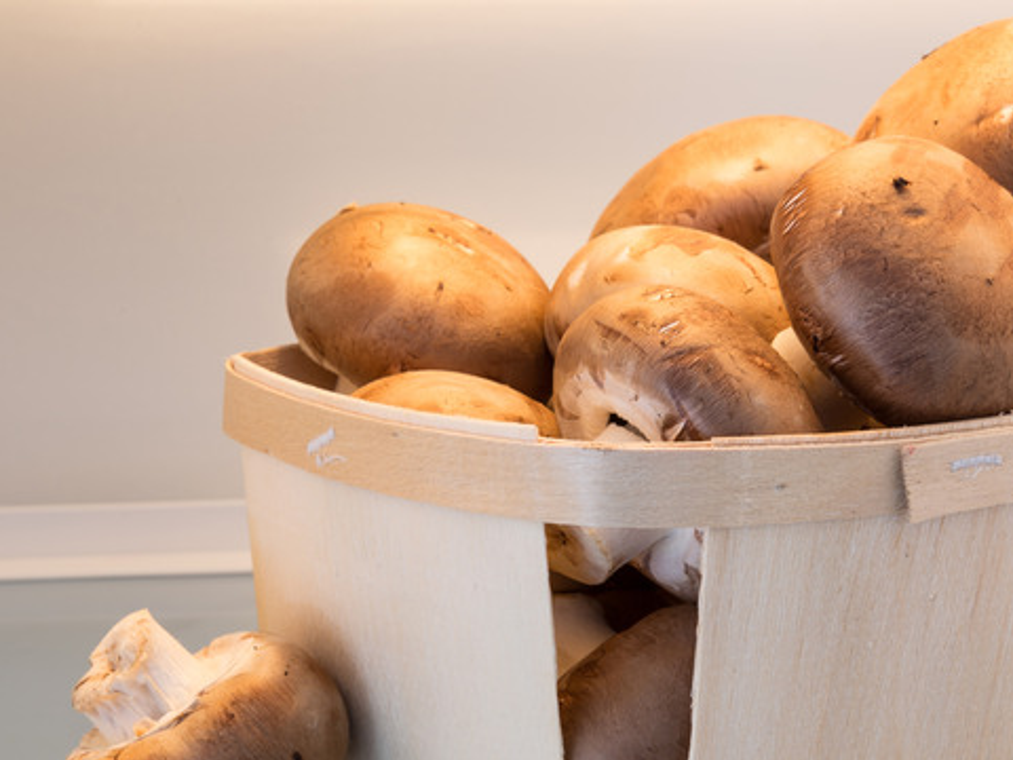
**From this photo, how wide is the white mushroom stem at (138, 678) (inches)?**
0.7

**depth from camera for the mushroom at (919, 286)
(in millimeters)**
403

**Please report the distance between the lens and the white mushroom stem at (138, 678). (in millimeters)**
417

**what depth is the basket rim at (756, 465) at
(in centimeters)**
38.2

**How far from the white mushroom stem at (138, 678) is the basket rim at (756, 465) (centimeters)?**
11.4

